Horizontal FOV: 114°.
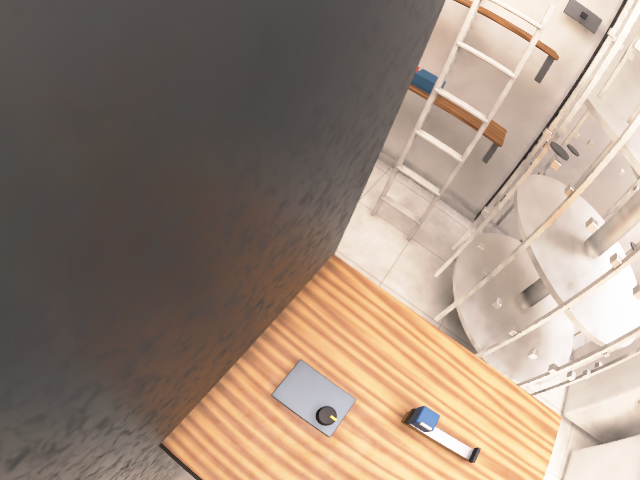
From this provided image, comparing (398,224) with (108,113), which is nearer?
(108,113)

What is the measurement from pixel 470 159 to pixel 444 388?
2.066m

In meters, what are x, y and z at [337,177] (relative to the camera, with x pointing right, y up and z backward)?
(0.031, 0.110, -0.557)

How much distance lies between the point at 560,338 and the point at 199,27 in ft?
7.822

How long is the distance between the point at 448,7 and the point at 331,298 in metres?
2.133

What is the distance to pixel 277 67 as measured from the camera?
0.227 metres

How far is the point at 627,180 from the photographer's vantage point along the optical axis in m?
1.570

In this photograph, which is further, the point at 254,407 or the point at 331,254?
the point at 331,254

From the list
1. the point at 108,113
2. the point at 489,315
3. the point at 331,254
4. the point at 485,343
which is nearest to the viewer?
the point at 108,113

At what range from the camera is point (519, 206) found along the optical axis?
131.7cm

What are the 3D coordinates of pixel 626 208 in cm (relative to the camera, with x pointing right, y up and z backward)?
(145.0, 14.9, -102.2)

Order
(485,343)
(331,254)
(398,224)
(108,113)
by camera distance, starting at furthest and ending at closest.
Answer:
(398,224) → (485,343) → (331,254) → (108,113)

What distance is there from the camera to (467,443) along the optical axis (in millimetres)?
757

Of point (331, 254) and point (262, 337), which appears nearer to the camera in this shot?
point (262, 337)

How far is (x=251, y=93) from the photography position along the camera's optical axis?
22.3 cm

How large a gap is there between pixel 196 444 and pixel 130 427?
0.317m

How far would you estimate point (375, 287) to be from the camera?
1.016 meters

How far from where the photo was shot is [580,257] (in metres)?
1.217

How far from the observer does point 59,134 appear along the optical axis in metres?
0.112

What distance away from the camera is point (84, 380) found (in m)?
0.230

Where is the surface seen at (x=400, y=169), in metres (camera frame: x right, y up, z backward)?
(0.520, 0.455, -1.998)

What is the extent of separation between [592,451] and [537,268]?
1.715 m

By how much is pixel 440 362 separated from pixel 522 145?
1945 mm
